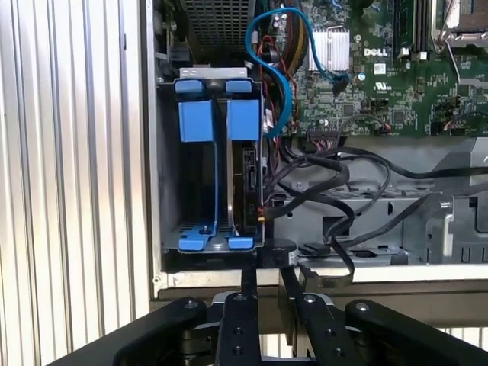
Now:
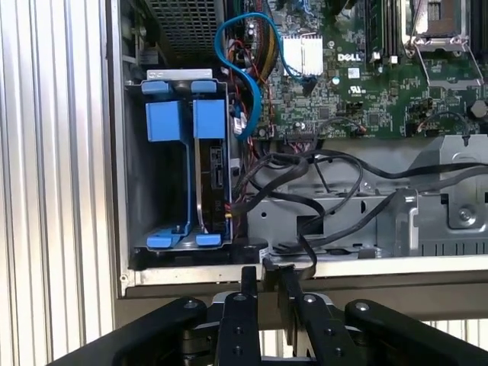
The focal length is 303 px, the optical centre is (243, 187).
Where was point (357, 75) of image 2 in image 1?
[383, 71]
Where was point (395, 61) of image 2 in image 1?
[424, 57]
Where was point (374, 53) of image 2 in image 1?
[403, 49]
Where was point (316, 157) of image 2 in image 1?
[338, 155]
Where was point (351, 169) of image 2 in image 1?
[373, 167]
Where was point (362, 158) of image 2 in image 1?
[386, 158]
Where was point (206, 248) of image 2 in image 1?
[237, 250]
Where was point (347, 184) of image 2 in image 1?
[368, 183]
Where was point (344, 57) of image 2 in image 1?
[370, 52]
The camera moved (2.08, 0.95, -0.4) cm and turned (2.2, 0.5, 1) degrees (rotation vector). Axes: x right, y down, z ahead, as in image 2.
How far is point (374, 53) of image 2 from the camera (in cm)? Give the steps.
Match in image 1: (403, 49)
Lens distortion: small
With the camera's turn undone = (403, 49) rotated by (-2.2, -0.5, -1) degrees = (395, 61)
Parallax in x = 395 - 374 = 21 px
Pixels from centre = 395 - 243 = 152 px
Depth = (focal length · move right - pixels from centre · move ahead) / parallax = (303 · 2.08 - 152 · (-0.4)) / 21 = (630.24 - (-60.8)) / 21 = 691.04 / 21 = 32.9 cm
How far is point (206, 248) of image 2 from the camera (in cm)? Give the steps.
Match in image 1: (237, 250)
Lens distortion: small
With the camera's turn undone = (237, 250) rotated by (-2.2, -0.5, -1) degrees = (236, 262)
Parallax in x = 236 - 206 = 30 px
Pixels from centre = 236 - 243 = -7 px
Depth = (focal length · move right - pixels from centre · move ahead) / parallax = (303 · 2.08 - (-7) · (-0.4)) / 30 = (630.24 - 2.8) / 30 = 627.44 / 30 = 20.9 cm
